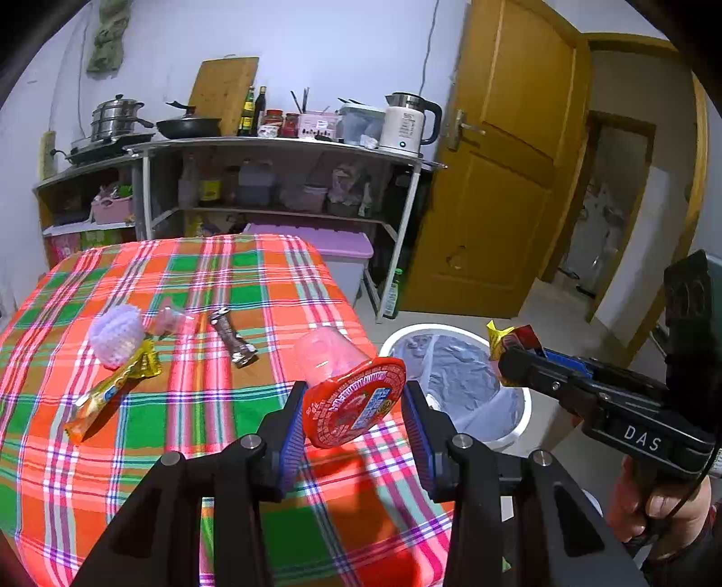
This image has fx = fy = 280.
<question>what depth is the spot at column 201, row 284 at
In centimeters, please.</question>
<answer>36.2 centimeters</answer>
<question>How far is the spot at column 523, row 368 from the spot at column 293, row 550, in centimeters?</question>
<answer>18.5 centimeters</answer>
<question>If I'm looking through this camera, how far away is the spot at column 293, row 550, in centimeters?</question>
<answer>13.0 centimeters</answer>
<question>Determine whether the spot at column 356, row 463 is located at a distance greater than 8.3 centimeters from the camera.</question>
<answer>Yes</answer>
